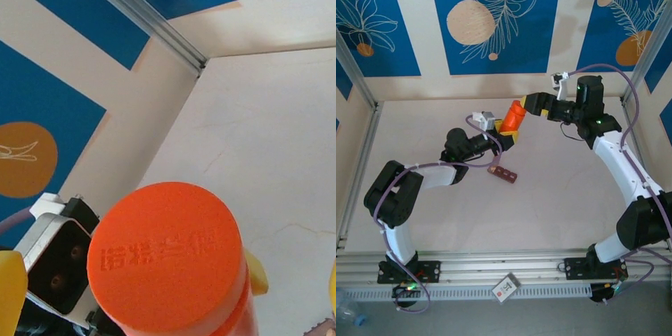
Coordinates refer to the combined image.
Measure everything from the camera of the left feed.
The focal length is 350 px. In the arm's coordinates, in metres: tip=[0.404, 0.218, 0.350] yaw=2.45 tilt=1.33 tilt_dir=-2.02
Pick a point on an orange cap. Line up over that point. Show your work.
Orange cap: pixel (164, 259)
Where the gripper would land: (191, 275)
Offset right in the picture ≈ -0.007 m
Offset up in the picture ≈ 0.006 m
Picture right, in the arm's axes = (cos(yaw), sin(yaw)) = (cos(2.45), sin(2.45)) = (-0.770, 0.638)
Picture up, in the arm's axes = (-sin(yaw), cos(yaw)) = (-0.638, -0.770)
Move = offset right · picture right + offset up · picture up = -0.007 · (-0.770, 0.638) + 0.006 · (-0.638, -0.770) = (0.002, -0.009) m
New position = tip + move = (0.404, 0.218) + (0.002, -0.009) = (0.406, 0.209) m
Length of the move = √(0.002² + (-0.009)²) = 0.009 m
Lined up before the move (within 0.02 m)? 0.009 < 0.02, so yes
